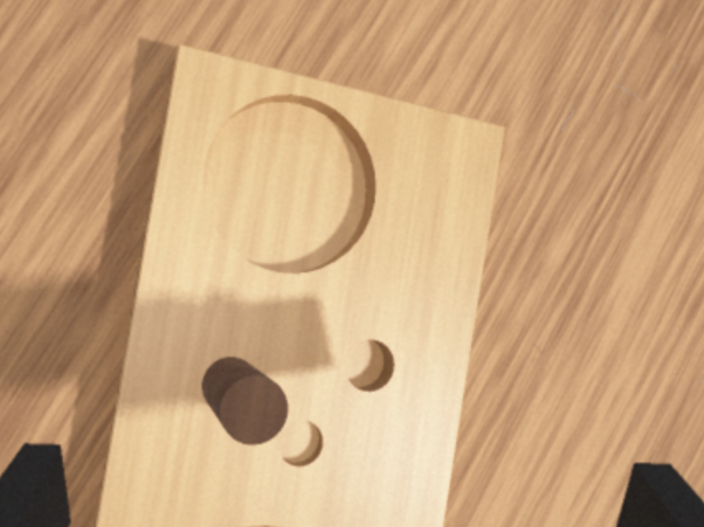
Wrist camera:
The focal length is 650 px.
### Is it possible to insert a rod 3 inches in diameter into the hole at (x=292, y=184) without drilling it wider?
No

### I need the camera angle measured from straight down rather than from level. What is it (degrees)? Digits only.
20

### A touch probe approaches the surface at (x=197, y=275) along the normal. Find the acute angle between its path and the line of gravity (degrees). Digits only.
0

